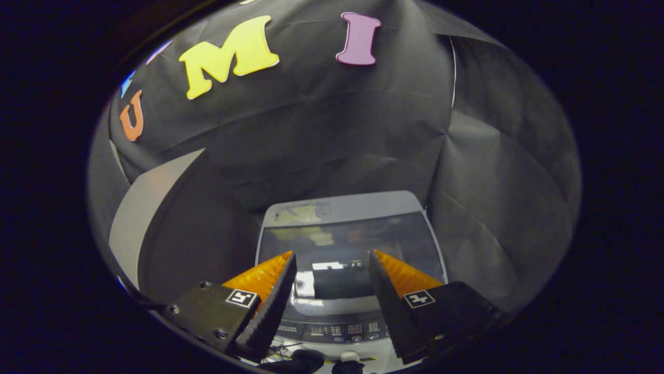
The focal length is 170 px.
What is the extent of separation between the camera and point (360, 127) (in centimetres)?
60.8

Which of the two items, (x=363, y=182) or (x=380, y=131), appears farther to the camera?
(x=363, y=182)

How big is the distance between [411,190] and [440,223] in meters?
0.231

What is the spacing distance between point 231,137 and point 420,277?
688mm

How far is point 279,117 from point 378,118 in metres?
0.365

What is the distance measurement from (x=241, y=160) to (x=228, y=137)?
13.5 centimetres

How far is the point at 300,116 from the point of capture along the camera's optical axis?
1.711 feet

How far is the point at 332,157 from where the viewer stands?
27.91 inches

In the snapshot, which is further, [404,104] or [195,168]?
[404,104]

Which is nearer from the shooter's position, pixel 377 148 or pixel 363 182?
pixel 377 148

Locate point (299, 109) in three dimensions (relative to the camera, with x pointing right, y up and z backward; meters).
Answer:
(-0.128, 0.311, -0.497)

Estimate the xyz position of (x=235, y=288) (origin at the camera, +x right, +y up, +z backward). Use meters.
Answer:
(-0.064, -0.072, -0.072)

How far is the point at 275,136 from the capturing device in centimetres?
56.4

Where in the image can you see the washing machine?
(348, 244)

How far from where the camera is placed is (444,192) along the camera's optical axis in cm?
58.6

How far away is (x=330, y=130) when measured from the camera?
596mm

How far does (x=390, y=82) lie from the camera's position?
1.461ft

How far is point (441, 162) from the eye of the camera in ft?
1.850
